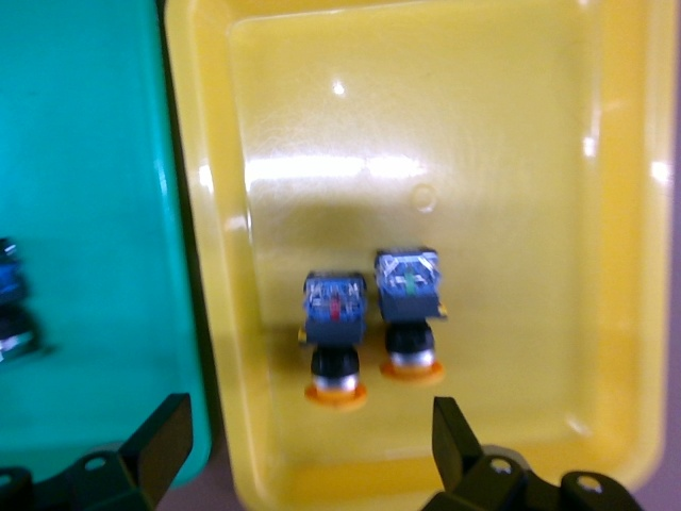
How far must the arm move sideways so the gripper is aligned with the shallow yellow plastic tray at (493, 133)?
10.3 cm right.
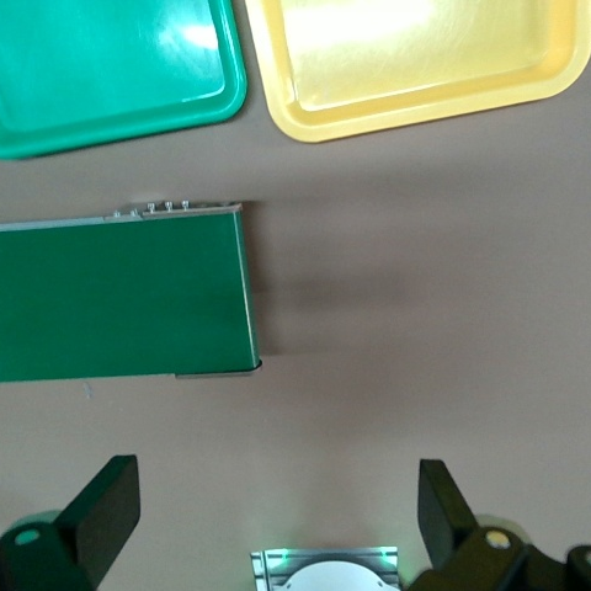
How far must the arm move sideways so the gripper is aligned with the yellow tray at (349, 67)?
4.3 cm right.
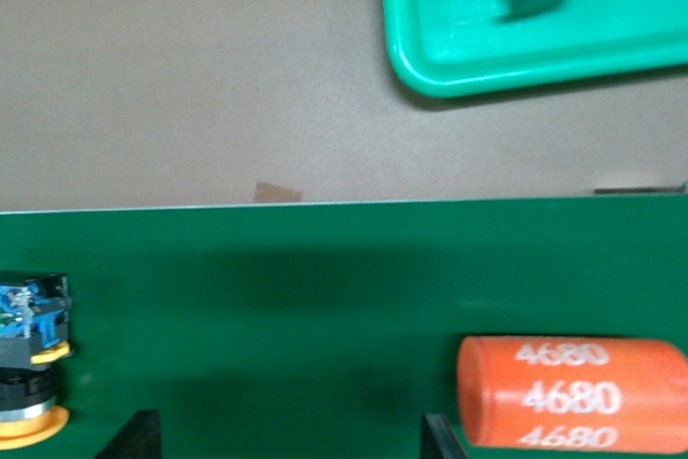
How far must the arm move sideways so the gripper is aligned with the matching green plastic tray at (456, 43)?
8.7 cm right.
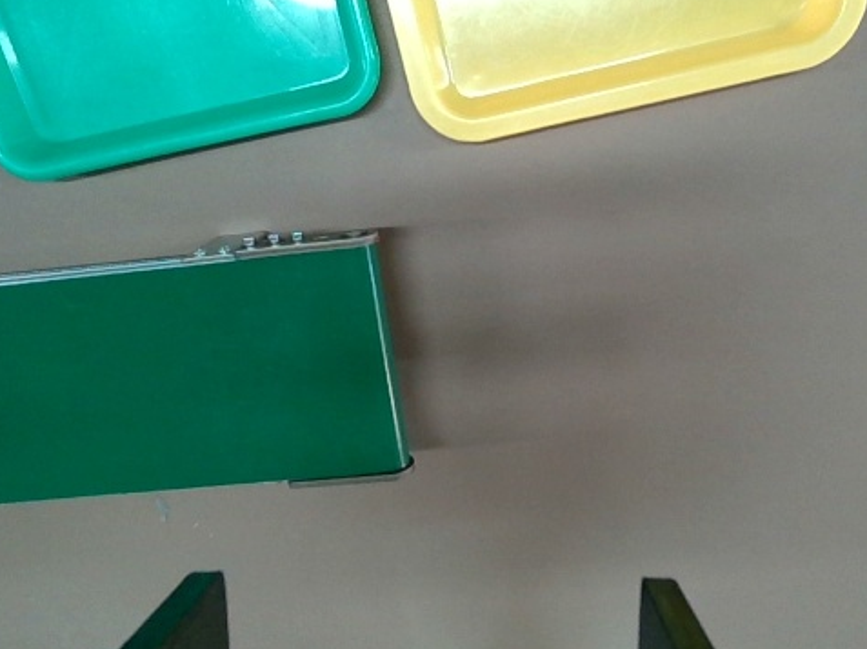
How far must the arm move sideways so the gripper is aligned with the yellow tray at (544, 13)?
4.9 cm right.
